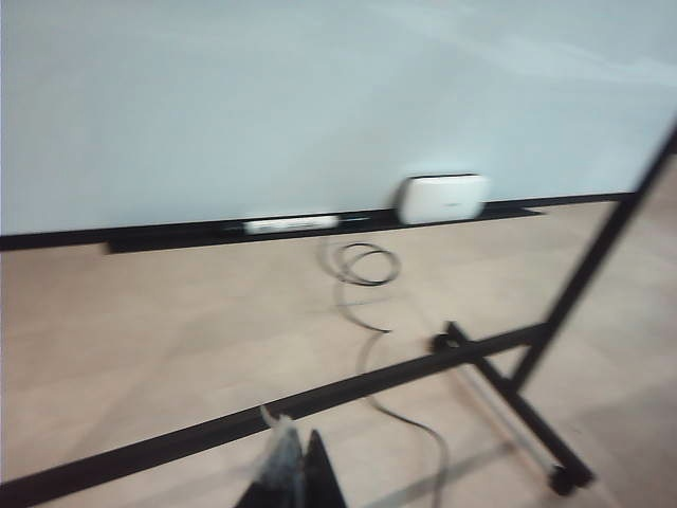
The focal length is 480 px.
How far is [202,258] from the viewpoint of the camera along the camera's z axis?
5.195ft

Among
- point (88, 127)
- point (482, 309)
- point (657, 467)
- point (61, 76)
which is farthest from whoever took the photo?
point (482, 309)

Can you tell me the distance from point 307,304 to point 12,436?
0.795 meters

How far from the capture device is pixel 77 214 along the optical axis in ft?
1.447

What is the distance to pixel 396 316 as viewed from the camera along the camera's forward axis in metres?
1.535

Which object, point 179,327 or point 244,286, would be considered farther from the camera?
point 244,286

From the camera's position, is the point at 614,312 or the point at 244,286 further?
the point at 614,312

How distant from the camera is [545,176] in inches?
29.03

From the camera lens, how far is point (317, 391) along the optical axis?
2.659 feet

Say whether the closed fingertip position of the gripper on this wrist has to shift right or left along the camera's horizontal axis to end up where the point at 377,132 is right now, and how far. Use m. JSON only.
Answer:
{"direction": "right", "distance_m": 0.042}

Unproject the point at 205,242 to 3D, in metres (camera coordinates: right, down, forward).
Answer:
(-0.147, -0.013, 0.498)

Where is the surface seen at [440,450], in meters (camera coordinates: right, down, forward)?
(0.223, 0.468, 1.157)

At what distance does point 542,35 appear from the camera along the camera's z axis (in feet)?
1.859

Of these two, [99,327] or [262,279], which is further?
[262,279]

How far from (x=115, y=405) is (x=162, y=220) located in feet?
2.568

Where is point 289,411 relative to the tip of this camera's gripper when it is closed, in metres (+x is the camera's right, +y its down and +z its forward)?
(-0.084, 0.212, 0.675)

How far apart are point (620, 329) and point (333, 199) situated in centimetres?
157.6

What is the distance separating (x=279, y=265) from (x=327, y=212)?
1.081 meters

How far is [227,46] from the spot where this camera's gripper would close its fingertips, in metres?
0.398

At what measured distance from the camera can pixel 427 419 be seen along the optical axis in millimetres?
1226

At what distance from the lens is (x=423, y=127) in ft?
1.862

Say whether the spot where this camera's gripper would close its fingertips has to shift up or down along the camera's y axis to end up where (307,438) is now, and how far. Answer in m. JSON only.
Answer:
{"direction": "down", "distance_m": 0.386}

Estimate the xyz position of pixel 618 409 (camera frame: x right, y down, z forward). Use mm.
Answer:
(784, 446, 1399)

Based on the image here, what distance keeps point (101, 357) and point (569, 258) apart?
1.848 m

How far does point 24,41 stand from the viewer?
34.9 centimetres

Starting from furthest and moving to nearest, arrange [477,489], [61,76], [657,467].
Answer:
[657,467] > [477,489] > [61,76]

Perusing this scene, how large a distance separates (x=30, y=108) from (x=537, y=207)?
2.245 feet
